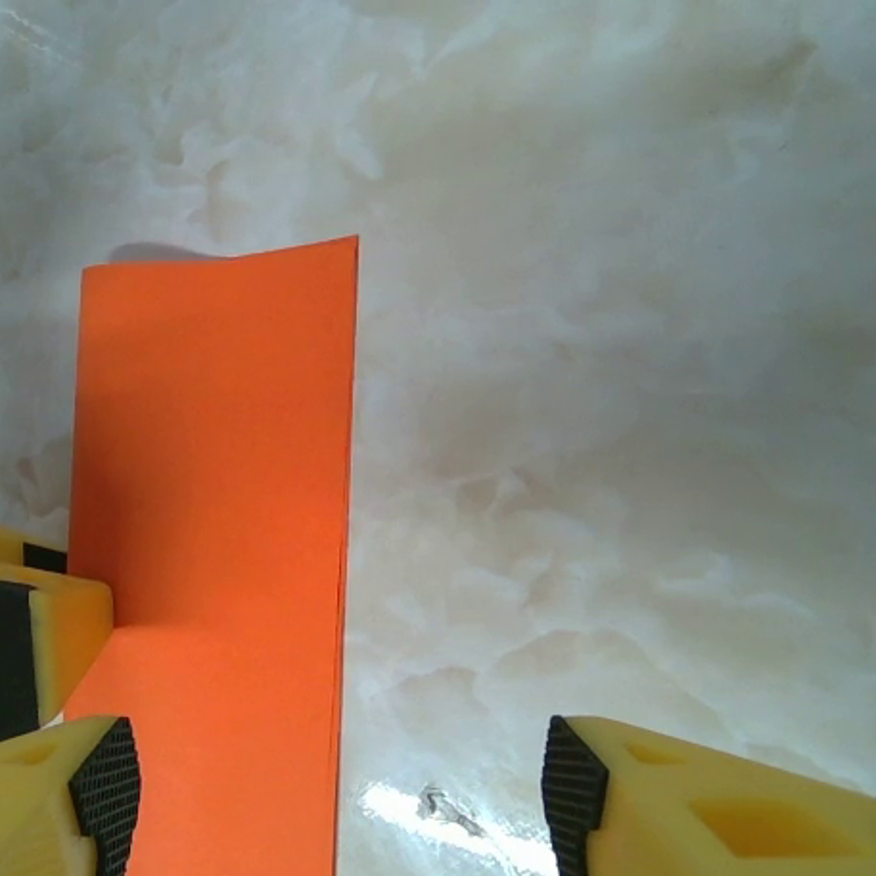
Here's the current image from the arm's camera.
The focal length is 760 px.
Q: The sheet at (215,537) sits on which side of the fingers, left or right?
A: left
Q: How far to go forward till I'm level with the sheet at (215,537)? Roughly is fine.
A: 11 centimeters
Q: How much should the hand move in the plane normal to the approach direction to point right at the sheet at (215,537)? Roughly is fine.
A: left by 3 centimeters; down by 3 centimeters
